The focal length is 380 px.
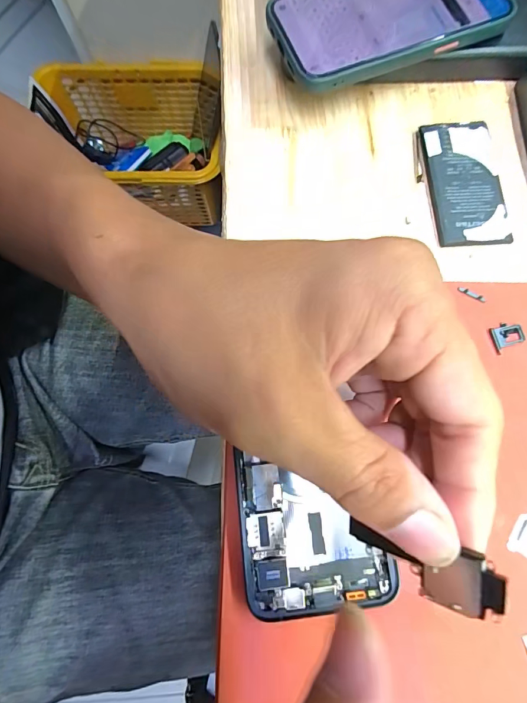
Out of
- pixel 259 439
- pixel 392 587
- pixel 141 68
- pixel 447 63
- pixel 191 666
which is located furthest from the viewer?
pixel 141 68

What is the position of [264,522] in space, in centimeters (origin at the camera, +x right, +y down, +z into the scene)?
(0.1, 8.2, 18.5)

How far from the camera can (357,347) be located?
0.310 feet

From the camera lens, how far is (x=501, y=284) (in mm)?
217

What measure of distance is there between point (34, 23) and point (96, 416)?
144.2 cm

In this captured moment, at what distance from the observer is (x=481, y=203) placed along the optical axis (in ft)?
0.747

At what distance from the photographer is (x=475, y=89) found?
257 mm

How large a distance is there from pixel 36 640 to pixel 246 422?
333 mm

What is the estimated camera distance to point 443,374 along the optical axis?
0.314 ft

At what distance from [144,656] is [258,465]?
0.711ft

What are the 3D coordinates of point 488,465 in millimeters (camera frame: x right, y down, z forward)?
(61, 31, 101)

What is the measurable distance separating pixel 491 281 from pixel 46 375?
1.183 feet

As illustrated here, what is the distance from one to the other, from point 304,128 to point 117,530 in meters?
0.349

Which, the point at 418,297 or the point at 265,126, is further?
the point at 265,126

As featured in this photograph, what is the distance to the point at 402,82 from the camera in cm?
25.6

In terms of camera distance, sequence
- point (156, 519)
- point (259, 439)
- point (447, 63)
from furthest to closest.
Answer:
point (156, 519) > point (447, 63) > point (259, 439)

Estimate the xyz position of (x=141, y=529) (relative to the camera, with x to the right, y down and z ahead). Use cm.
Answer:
(-10.3, 15.2, 33.4)

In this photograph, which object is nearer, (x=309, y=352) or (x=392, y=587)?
(x=309, y=352)

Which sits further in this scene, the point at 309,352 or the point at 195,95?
the point at 195,95

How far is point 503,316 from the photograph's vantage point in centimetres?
20.9

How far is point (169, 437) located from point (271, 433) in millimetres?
318

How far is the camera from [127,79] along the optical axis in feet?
2.317

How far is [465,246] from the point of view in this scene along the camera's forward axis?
227 millimetres
